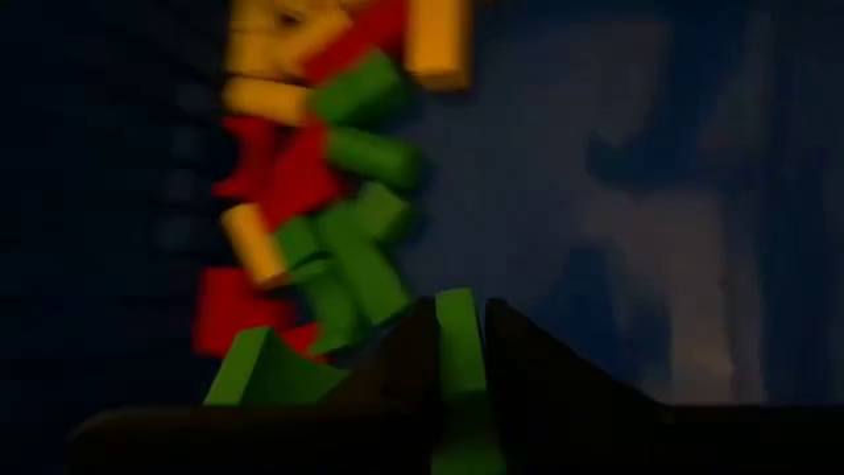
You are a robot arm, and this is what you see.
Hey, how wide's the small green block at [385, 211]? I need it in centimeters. About 4.0 cm.
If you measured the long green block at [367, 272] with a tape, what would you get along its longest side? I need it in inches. About 3.6 in.
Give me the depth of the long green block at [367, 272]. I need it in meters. About 0.289 m.
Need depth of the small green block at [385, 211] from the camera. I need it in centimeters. About 27.7 cm.
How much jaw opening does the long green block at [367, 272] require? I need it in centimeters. About 3.3 cm.
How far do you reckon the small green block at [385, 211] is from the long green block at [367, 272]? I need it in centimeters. About 4.4 cm.
